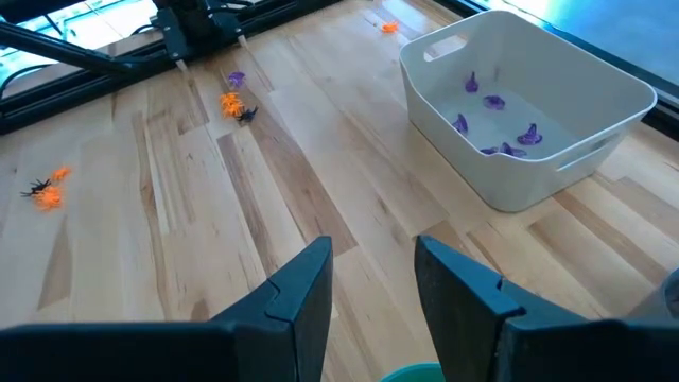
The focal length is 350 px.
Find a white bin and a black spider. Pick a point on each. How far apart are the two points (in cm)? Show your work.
White bin: pixel (569, 93), depth ≈ 33.8 cm
Black spider: pixel (38, 186), depth ≈ 43.6 cm
Difference across the image ≈ 62.1 cm
Depth difference = 43.6 - 33.8 = 9.8 cm
Total distance = sqrt(difference across the image^2 + depth difference^2) = sqrt(62.1^2 + 9.8^2) = 62.9 cm
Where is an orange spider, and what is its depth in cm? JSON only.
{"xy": [389, 27], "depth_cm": 53.7}
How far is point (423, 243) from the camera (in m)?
0.10
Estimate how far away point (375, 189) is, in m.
0.36
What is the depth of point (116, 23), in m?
0.71
